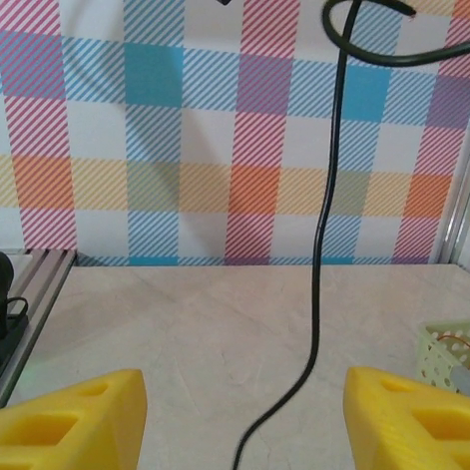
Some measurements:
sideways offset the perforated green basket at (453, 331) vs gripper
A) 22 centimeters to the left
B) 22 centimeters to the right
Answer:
B) 22 centimeters to the right
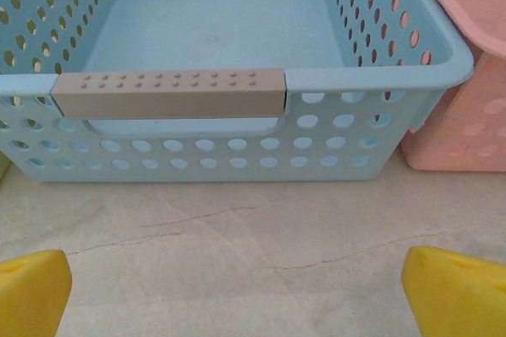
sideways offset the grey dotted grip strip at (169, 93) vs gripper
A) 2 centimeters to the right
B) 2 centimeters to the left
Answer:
B) 2 centimeters to the left
